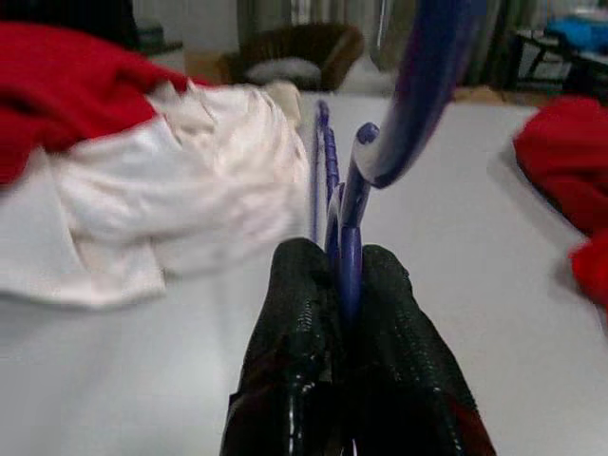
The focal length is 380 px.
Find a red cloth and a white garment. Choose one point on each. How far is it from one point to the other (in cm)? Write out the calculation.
Red cloth: pixel (72, 87), depth ≈ 28.9 cm
White garment: pixel (180, 194), depth ≈ 25.8 cm
Gap in the image plane ≈ 12.7 cm
Depth gap = 28.9 - 25.8 = 3.1 cm
Straight-line distance = √(gap in the image plane² + depth gap²) = √(12.7² + 3.1²) = 13.1 cm
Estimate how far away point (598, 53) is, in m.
1.152
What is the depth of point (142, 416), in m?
0.172
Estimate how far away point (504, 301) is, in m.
0.241
